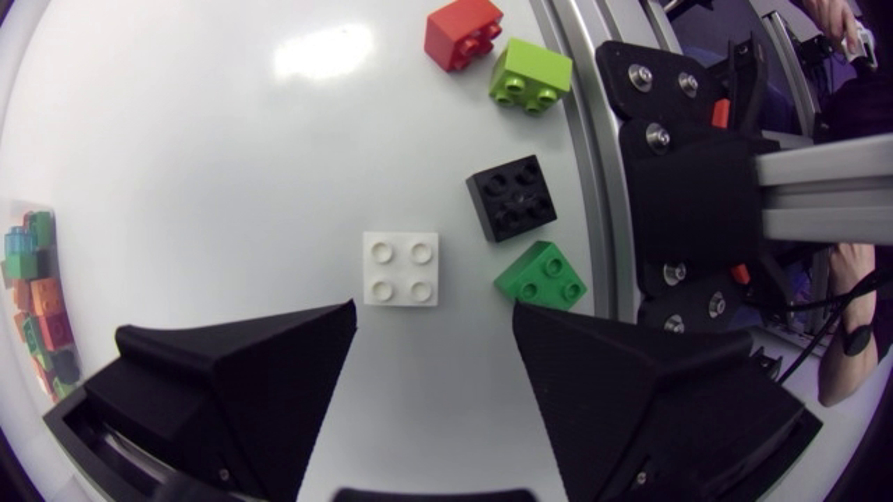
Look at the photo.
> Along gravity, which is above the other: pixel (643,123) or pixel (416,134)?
pixel (643,123)
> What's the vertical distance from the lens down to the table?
15.1 centimetres
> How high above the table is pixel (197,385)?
11.0 centimetres
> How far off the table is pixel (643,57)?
4.6 centimetres
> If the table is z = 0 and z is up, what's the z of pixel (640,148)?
4.6 centimetres
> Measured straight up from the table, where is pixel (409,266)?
1.9 centimetres
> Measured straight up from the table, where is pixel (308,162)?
0.0 centimetres
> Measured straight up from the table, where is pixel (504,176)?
2.1 centimetres
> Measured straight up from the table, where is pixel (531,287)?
2.0 centimetres
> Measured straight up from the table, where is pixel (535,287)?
2.1 centimetres
